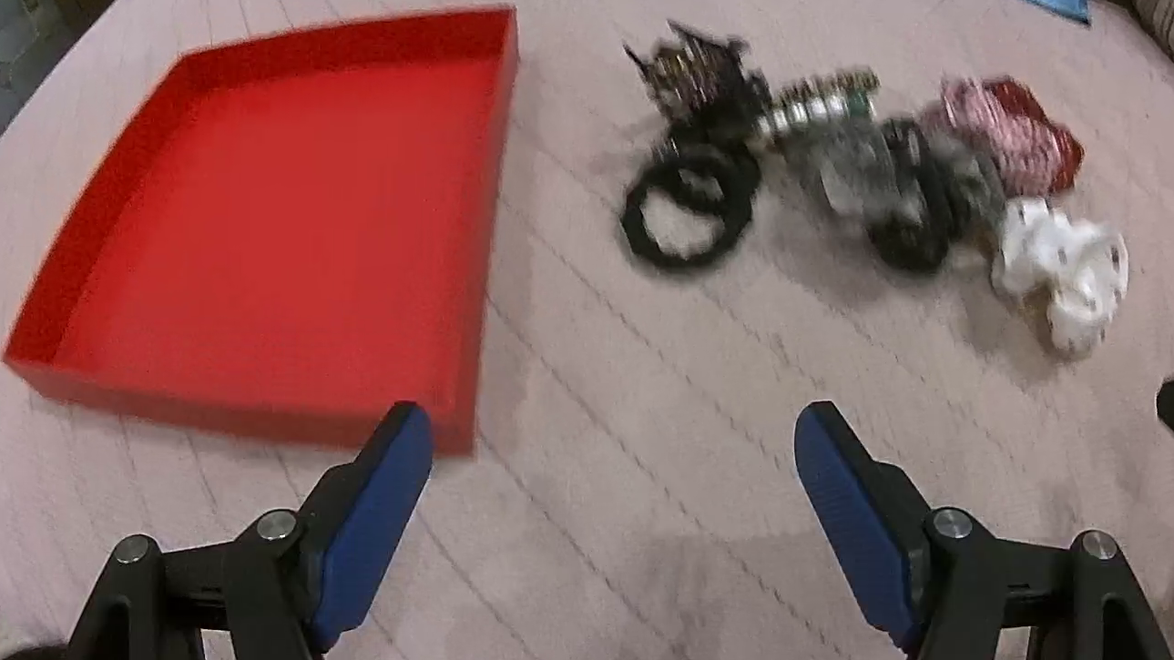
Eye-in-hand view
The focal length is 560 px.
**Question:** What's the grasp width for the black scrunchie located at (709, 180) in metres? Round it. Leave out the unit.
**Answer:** 0.05

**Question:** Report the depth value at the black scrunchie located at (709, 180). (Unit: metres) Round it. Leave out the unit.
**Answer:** 0.24

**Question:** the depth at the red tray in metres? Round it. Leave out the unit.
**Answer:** 0.21

